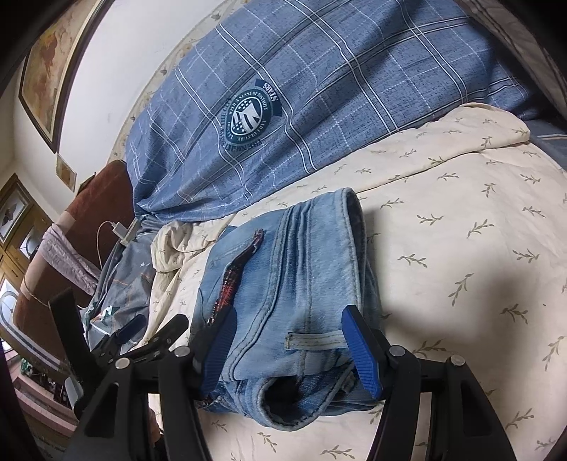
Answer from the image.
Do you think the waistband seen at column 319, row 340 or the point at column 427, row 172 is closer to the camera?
The waistband seen at column 319, row 340 is in front.
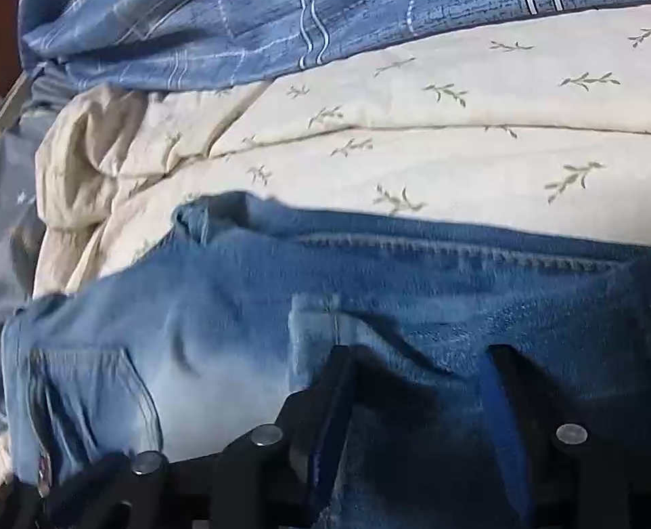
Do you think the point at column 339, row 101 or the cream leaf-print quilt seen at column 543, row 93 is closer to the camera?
The cream leaf-print quilt seen at column 543, row 93 is in front.
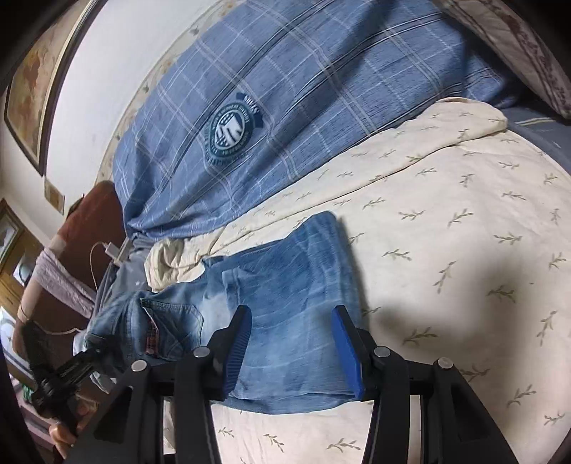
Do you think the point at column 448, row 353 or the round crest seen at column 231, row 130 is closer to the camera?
The point at column 448, row 353 is in front.
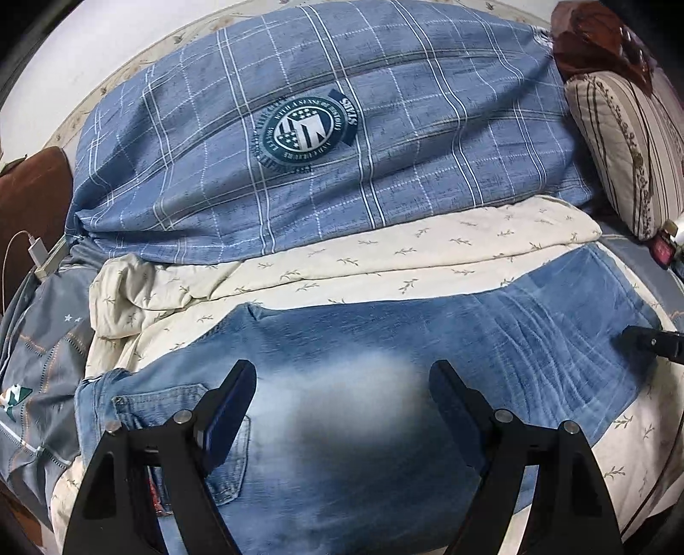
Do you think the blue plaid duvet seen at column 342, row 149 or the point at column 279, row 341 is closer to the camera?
The point at column 279, row 341 is in front.
